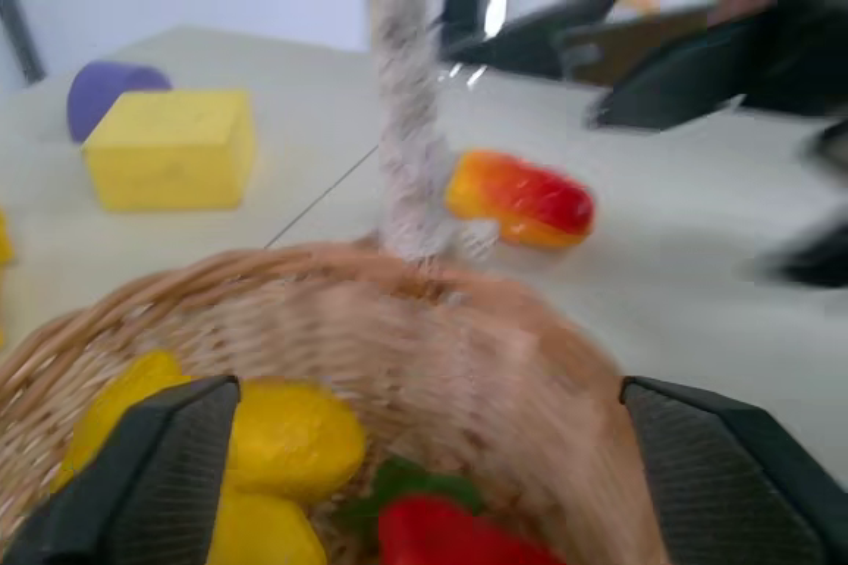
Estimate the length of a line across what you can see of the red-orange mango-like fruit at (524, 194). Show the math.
Real size ≈ 5.0 cm
Edge pixels: (507, 240), (535, 165)
Apparent size = √((535 - 507)² + (240 - 165)²) = 80 px
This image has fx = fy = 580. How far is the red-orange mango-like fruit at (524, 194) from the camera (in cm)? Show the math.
Depth = focal length × real size / apparent size = 580 × 5.0 / 80 = 36.2 cm
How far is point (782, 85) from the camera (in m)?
0.18
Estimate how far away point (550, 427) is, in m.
0.18
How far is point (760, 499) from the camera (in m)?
0.07
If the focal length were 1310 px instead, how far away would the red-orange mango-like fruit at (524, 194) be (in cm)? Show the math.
Depth = focal length × real size / apparent size = 1310 × 5.0 / 80 = 81.9 cm
